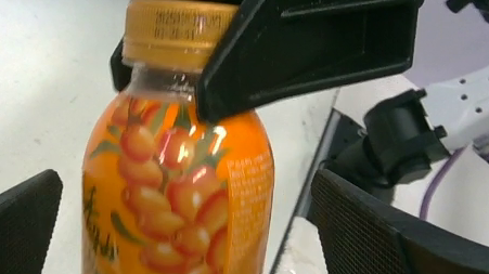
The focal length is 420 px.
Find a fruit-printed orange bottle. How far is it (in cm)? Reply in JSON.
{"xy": [177, 187], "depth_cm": 10.9}
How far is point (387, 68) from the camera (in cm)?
13.7
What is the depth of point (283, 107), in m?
0.581
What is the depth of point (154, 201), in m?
0.109
